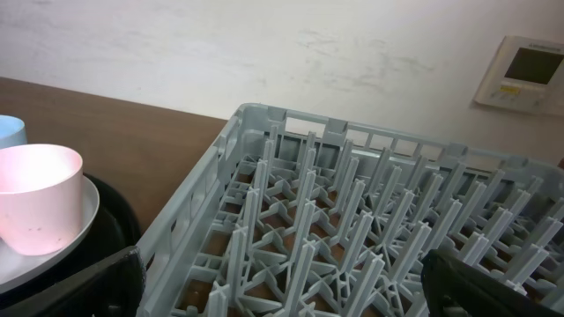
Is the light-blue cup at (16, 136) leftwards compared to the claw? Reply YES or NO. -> YES
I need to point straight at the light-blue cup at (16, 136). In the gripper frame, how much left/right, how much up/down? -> You'd move 26.2 centimeters left and 2.7 centimeters down.
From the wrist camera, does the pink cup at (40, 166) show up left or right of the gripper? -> I'm going with left.
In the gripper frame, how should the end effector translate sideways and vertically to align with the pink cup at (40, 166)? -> It's 23.2 centimeters left and 5.0 centimeters down in the gripper's frame.
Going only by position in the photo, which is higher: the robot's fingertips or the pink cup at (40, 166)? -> In the photo, the pink cup at (40, 166) appears higher than the robot's fingertips.
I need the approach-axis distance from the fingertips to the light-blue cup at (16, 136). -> 19.0 centimeters in the pointing direction.
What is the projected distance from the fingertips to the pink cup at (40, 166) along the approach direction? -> About 17.1 centimeters, forward only.
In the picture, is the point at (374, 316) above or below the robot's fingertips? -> In the picture, the point at (374, 316) is below the robot's fingertips.
